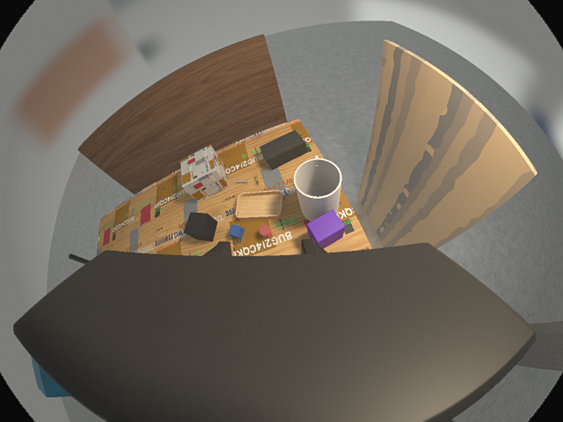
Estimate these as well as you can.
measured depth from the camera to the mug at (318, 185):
0.443 m
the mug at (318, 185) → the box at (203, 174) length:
0.269 m
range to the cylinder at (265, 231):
0.419 m
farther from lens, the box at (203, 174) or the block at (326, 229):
The box
